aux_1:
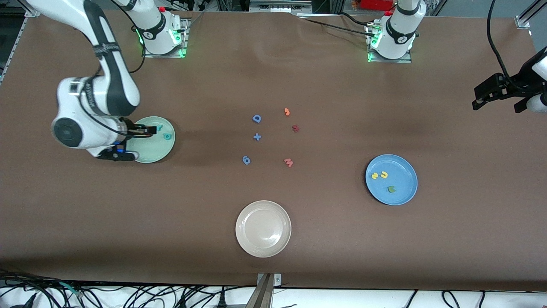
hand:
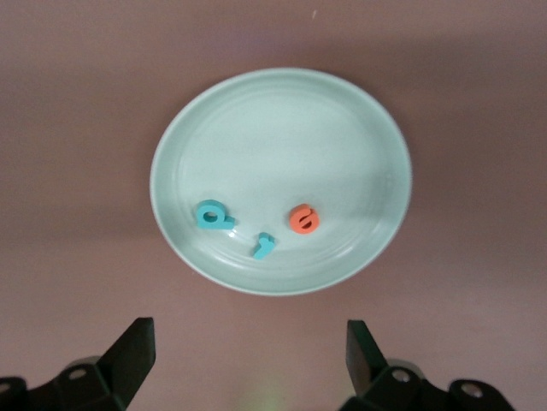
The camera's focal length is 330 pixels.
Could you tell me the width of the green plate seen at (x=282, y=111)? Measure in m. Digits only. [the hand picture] 0.196
